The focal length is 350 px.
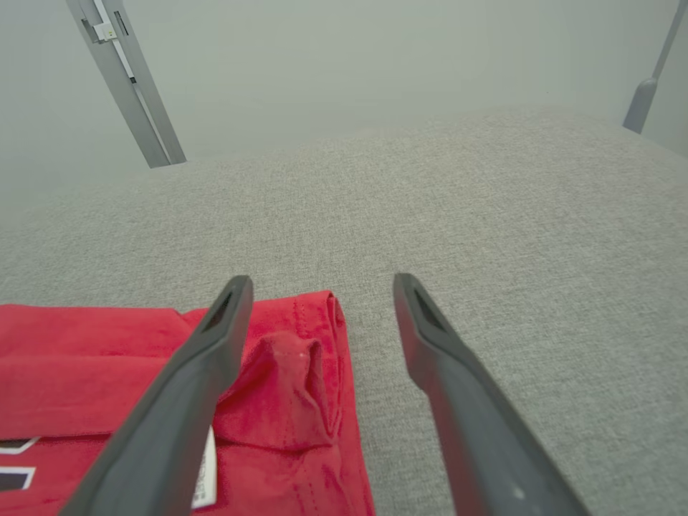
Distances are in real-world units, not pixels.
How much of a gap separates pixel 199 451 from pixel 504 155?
1.002 feet

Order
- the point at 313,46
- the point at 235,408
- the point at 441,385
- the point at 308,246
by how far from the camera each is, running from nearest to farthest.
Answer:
the point at 441,385, the point at 235,408, the point at 308,246, the point at 313,46

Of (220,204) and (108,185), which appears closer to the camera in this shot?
(220,204)

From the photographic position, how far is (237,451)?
0.13 metres

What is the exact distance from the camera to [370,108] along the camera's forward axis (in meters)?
0.68

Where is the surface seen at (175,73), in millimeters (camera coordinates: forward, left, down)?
(577, 289, -319)

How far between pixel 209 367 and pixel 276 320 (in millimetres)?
91

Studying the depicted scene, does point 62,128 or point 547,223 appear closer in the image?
point 547,223

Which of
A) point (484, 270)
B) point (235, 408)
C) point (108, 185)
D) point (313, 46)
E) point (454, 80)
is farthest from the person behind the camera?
point (454, 80)

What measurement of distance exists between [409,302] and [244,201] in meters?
0.22

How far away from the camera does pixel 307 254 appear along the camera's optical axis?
22.1 cm

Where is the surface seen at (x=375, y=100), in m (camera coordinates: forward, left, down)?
(0.668, -0.059, -0.294)

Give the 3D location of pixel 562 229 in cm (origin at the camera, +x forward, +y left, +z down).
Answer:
(22.5, -13.1, -1.7)

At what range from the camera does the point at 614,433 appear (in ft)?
0.46

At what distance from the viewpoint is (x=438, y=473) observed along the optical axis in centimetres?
13.3

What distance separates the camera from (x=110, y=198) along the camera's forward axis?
31.5 centimetres

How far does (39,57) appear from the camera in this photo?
517mm

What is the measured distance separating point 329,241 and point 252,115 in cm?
51.3

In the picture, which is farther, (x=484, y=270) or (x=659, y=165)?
(x=659, y=165)

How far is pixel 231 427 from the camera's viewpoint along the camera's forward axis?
13.4 centimetres

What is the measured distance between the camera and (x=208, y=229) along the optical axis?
0.824ft

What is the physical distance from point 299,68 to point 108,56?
32.1cm

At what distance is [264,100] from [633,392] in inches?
25.41
